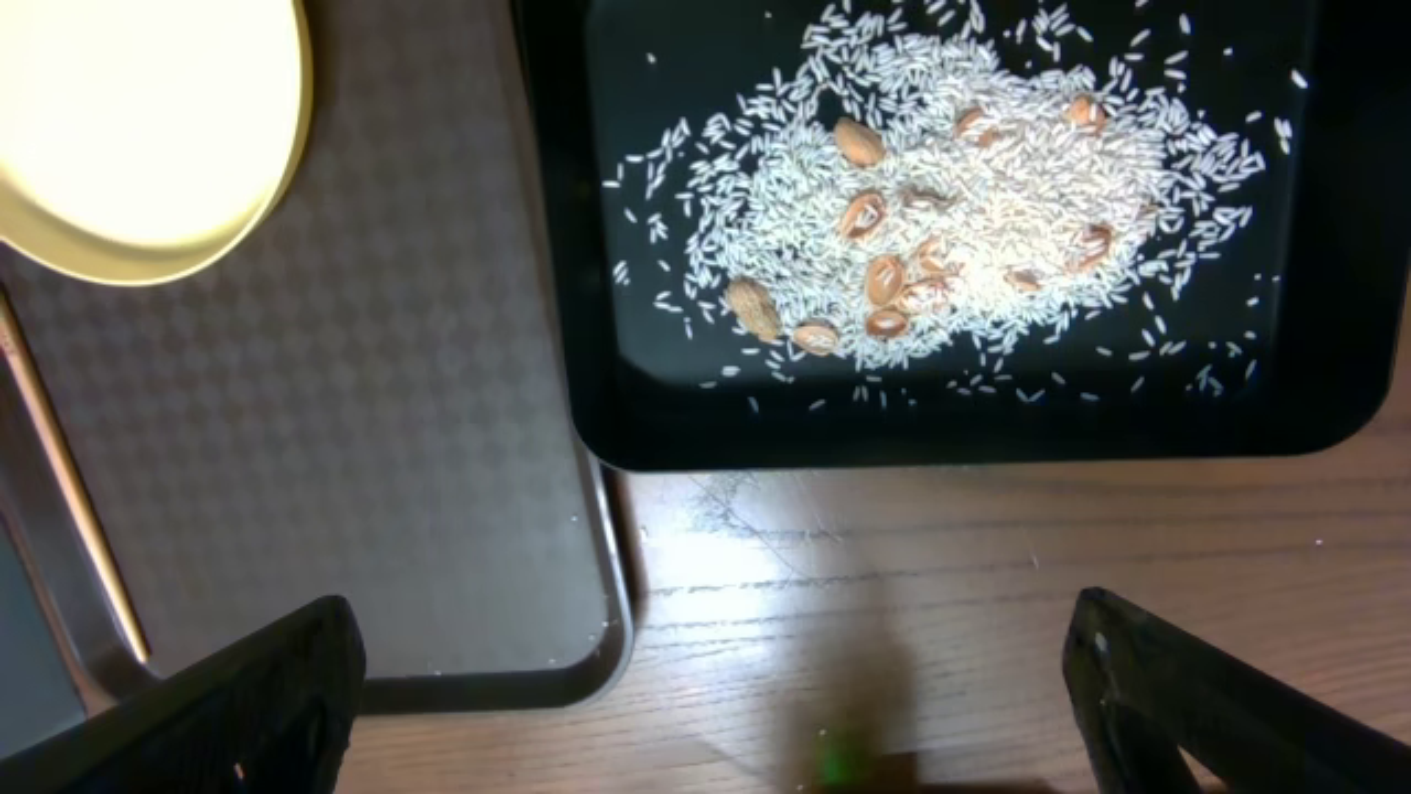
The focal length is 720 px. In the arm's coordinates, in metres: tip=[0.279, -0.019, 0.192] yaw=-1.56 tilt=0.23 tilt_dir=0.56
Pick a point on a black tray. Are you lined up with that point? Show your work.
Black tray: pixel (1326, 241)
Where the gripper would land: (763, 366)
Offset right in the picture ≈ 0.193 m
Offset up in the picture ≈ 0.052 m
Picture right, in the arm's axes = (cos(yaw), sin(yaw)) = (cos(-1.56), sin(-1.56)) = (0.011, -1.000)
Picture up, in the arm's axes = (-sin(yaw), cos(yaw)) = (1.000, 0.011)
Move = offset right · picture right + offset up · picture up = 0.193 · (0.011, -1.000) + 0.052 · (1.000, 0.011) = (0.054, -0.192) m
Target = tip + move = (0.279, -0.019) + (0.054, -0.192) = (0.333, -0.211) m
Length of the move = √(0.054² + (-0.192)²) = 0.199 m
Lined up (within 0.02 m)? 0.199 ≥ 0.02, so no
